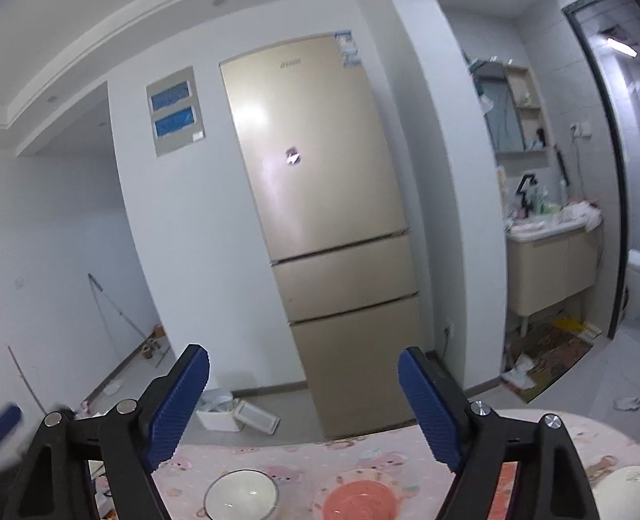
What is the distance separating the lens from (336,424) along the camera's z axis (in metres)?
1.191

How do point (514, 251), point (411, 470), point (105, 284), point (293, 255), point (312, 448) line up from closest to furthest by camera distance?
point (411, 470), point (312, 448), point (293, 255), point (514, 251), point (105, 284)

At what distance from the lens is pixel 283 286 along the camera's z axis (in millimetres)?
1047

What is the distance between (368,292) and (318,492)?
803 millimetres

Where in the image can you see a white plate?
(628, 489)

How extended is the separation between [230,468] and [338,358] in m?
0.739

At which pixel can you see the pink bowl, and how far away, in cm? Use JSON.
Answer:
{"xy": [360, 504], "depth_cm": 27.2}

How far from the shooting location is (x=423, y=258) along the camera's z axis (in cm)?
156.7

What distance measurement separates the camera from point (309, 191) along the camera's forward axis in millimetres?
974

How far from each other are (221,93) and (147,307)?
2789 millimetres

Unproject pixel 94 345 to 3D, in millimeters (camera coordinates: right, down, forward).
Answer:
(-2234, 831, 2093)

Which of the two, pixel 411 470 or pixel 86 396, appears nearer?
pixel 411 470

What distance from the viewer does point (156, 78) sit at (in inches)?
50.66

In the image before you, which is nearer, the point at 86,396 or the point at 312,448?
the point at 312,448

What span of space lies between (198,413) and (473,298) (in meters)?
1.599

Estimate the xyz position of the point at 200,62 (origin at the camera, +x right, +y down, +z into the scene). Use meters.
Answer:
(-0.678, -1.181, 1.285)

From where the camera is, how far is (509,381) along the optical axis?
1.241 m

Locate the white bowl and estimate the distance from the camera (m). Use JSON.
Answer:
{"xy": [240, 498], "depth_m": 0.311}

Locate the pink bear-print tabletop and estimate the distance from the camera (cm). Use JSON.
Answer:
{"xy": [302, 454], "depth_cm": 42.8}

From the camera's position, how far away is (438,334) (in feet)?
5.218

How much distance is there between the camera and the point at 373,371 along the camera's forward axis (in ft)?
3.689
